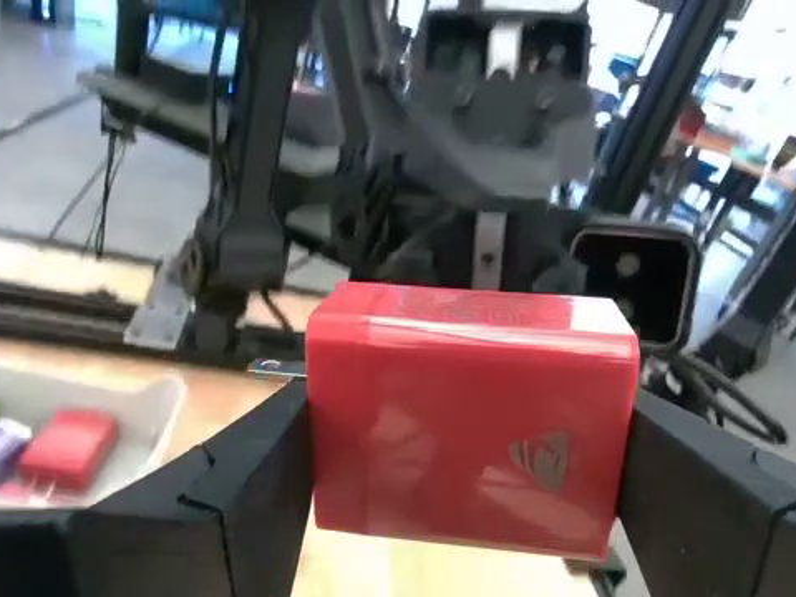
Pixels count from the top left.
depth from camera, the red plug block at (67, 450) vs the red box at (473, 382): farther
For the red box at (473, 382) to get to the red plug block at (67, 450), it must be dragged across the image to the left.
